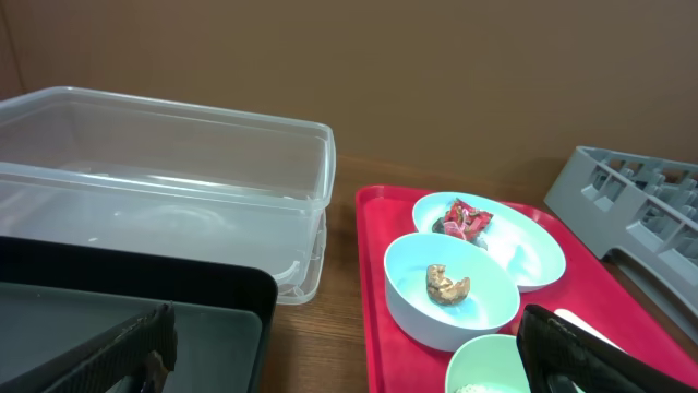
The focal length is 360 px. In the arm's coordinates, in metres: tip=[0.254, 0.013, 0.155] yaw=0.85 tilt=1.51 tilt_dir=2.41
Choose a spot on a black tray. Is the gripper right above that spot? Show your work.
Black tray: pixel (76, 288)
Going straight down, the gripper lands: below the picture
Offset right in the picture ≈ -0.196 m
Offset up in the picture ≈ 0.146 m
Picture right, in the arm's axes = (cos(yaw), sin(yaw)) = (cos(0.85), sin(0.85)) = (0.660, 0.751)
Picture up, in the arm's axes = (-sin(yaw), cos(yaw)) = (-0.751, 0.660)
Move = offset right × picture right + offset up × picture up = -0.196 × (0.660, 0.751) + 0.146 × (-0.751, 0.660) = (-0.239, -0.051) m
New position = tip + move = (0.254, 0.013) + (-0.239, -0.051) = (0.015, -0.038) m
Distance to move = √((-0.239)² + (-0.051)²) = 0.244 m
Lined up (within 0.02 m)? 0.244 ≥ 0.02, so no
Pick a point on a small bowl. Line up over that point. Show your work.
Small bowl: pixel (442, 326)
Going straight down, the gripper lands: below the picture
Offset right in the picture ≈ 0.096 m
Offset up in the picture ≈ 0.121 m
Picture right, in the arm's axes = (cos(yaw), sin(yaw)) = (cos(0.85), sin(0.85)) = (0.660, 0.751)
Picture up, in the arm's axes = (-sin(yaw), cos(yaw)) = (-0.751, 0.660)
Move = offset right × picture right + offset up × picture up = 0.096 × (0.660, 0.751) + 0.121 × (-0.751, 0.660) = (-0.028, 0.152) m
New position = tip + move = (0.254, 0.013) + (-0.028, 0.152) = (0.226, 0.165) m
Distance to move = √((-0.028)² + 0.152²) = 0.155 m
Lined up already (within 0.02 m)? 0.155 ≥ 0.02, so no
